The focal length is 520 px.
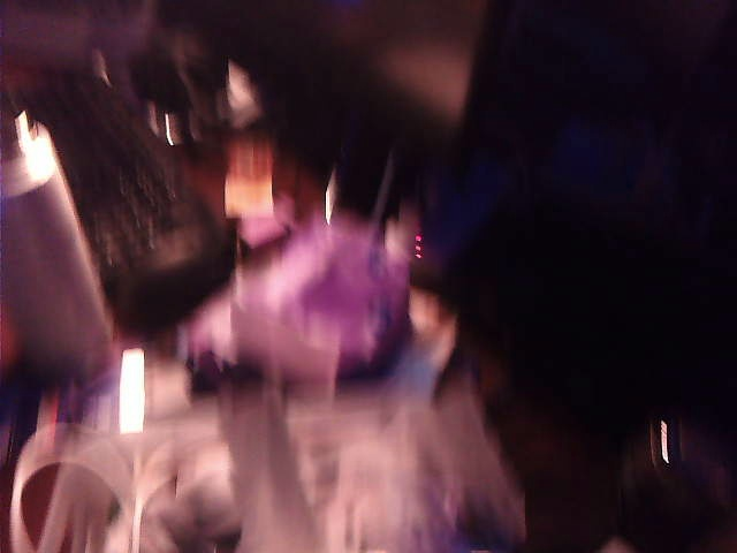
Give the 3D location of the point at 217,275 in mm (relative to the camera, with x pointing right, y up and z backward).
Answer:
(-144, -1, -479)

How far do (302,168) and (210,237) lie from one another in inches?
7.88

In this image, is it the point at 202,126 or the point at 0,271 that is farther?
the point at 202,126

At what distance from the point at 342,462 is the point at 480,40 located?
322 mm

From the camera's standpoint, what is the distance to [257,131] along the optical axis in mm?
693

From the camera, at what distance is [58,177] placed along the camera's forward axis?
32.8 centimetres

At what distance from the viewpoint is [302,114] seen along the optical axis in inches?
27.46

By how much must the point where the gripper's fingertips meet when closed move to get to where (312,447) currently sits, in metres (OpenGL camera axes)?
(-0.026, -0.059, -0.197)

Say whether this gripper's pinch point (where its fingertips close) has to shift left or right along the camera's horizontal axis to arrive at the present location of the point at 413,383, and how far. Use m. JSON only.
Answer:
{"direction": "right", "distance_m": 0.041}

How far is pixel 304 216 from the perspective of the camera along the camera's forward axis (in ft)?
1.909

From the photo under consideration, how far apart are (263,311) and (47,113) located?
0.476 metres

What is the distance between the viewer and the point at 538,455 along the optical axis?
39.9 centimetres

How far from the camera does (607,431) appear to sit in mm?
423

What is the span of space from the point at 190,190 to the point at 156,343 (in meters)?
0.180

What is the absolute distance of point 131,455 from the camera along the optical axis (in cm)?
29.2

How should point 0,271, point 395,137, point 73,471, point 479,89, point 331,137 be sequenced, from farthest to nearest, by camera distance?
point 331,137 → point 395,137 → point 479,89 → point 0,271 → point 73,471

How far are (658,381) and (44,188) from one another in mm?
480

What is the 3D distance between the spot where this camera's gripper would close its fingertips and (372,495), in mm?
219

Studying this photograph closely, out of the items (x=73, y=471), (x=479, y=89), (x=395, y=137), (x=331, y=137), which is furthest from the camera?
(x=331, y=137)

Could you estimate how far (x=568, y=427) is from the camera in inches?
16.56

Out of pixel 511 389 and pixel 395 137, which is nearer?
pixel 511 389

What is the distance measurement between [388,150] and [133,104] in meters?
0.361

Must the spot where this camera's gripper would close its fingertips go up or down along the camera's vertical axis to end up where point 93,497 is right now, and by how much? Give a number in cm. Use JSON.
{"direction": "down", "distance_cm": 7.8}

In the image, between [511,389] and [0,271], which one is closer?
[0,271]

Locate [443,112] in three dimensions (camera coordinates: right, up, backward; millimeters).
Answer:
(60, 141, -457)

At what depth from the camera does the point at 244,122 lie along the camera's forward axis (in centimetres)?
69.0

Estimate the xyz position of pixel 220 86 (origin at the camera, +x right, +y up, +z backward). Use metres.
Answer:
(-0.200, 0.244, -0.682)
